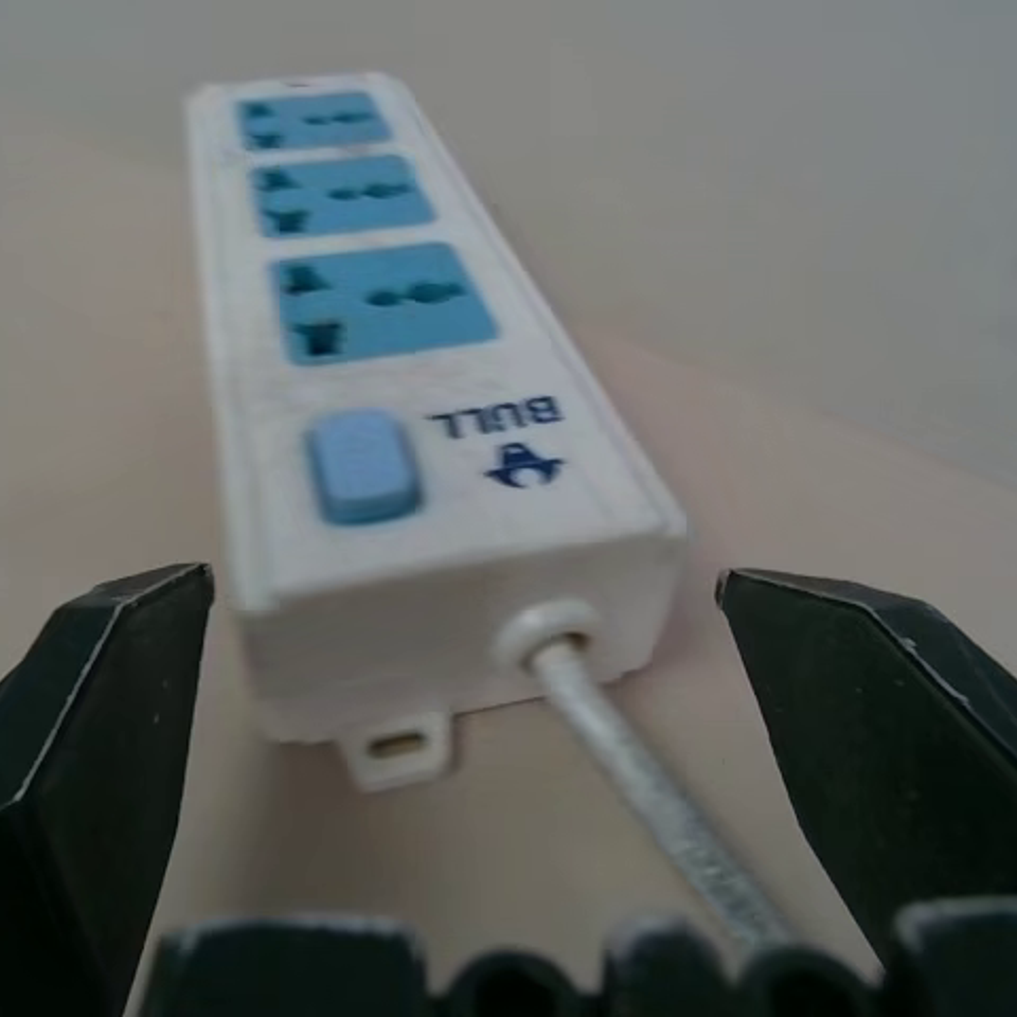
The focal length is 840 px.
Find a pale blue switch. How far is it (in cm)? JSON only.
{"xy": [365, 475], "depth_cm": 11.1}
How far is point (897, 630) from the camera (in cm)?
7.3
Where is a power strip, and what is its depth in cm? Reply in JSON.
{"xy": [445, 507], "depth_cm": 11.3}
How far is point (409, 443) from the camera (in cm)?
12.1
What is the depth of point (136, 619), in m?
0.08
